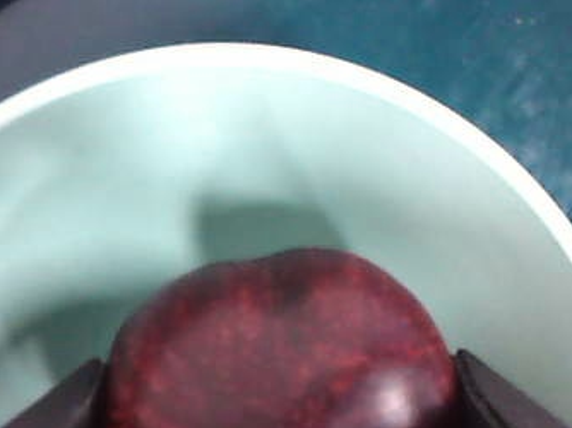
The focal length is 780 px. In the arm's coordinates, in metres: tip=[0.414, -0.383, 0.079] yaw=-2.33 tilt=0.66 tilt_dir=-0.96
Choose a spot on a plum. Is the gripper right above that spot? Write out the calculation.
Plum: pixel (280, 422)
Going straight down, the gripper lands at: (289, 377)
Gap right in the image ≈ -0.005 m
Gap up in the image ≈ -0.006 m
Image right, in the arm's axes = (cos(yaw), sin(yaw)) = (cos(-2.33), sin(-2.33)) = (-0.688, -0.725)
Image up, in the arm's axes = (-sin(yaw), cos(yaw)) = (0.725, -0.688)
Move = gap right × image right + gap up × image up = -0.005 × (-0.688, -0.725) + (-0.006) × (0.725, -0.688) = (-0.001, 0.008) m
Goal = tip + move = (0.414, -0.383) + (-0.001, 0.008) = (0.413, -0.375) m
Length of the move = √((-0.001)² + 0.008²) = 0.008 m
Lined up (within 0.02 m)? 0.008 < 0.02, so yes
